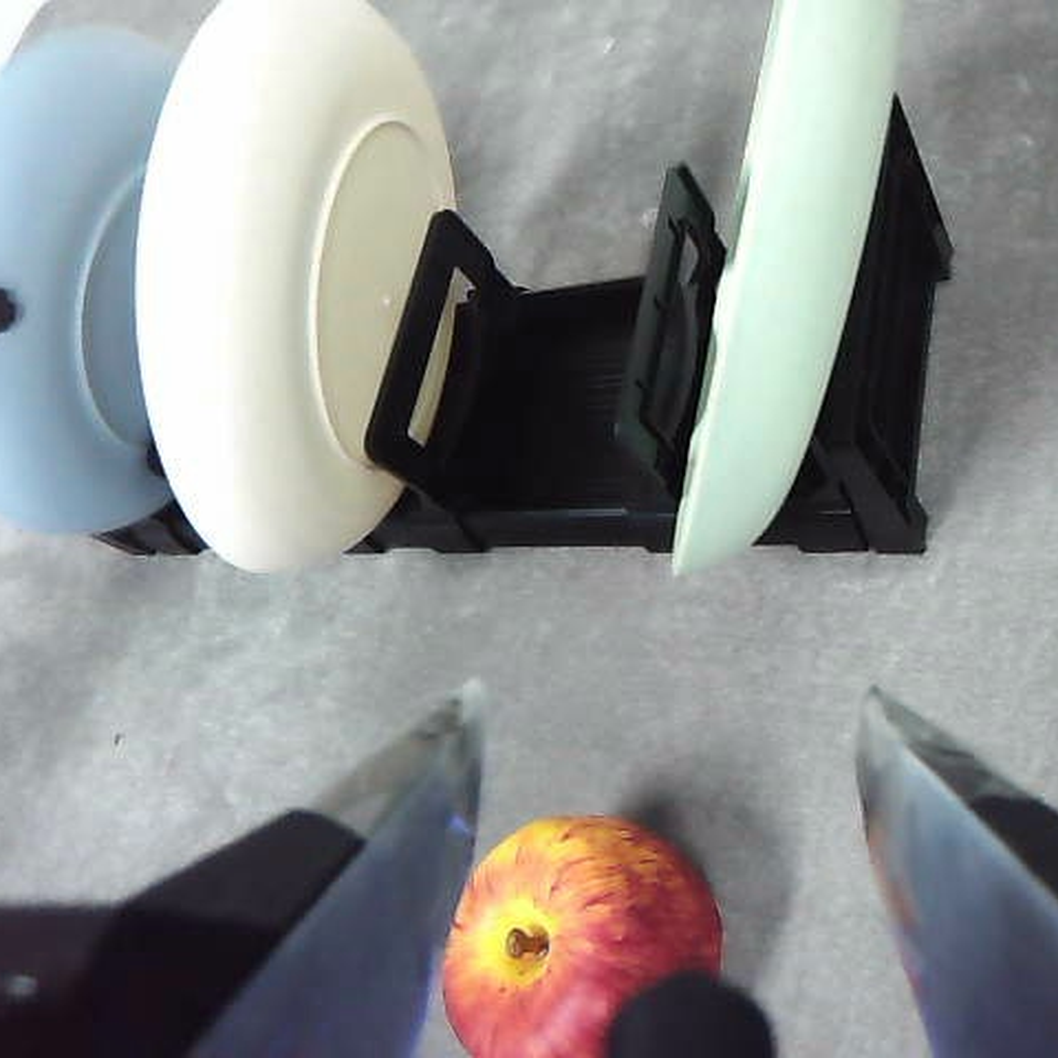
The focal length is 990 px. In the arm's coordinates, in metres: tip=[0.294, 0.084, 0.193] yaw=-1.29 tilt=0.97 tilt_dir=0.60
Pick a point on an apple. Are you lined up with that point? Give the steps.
Apple: pixel (580, 935)
Where the gripper would land, going straight down: (931, 920)
Gap right in the picture: about -0.076 m
Gap up in the picture: about -0.009 m
Picture right, in the arm's axes = (cos(yaw), sin(yaw)) = (cos(-1.29), sin(-1.29)) = (0.277, -0.961)
Picture up, in the arm's axes = (-sin(yaw), cos(yaw)) = (0.961, 0.277)
Move = gap right * picture right + gap up * picture up = -0.076 * (0.277, -0.961) + (-0.009) * (0.961, 0.277) = (-0.030, 0.071) m
Target = tip + move = (0.294, 0.084) + (-0.030, 0.071) = (0.264, 0.155) m
Length of the move = sqrt((-0.030)^2 + 0.071^2) = 0.077 m
Lined up (within 0.02 m)? 0.077 >= 0.02, so no
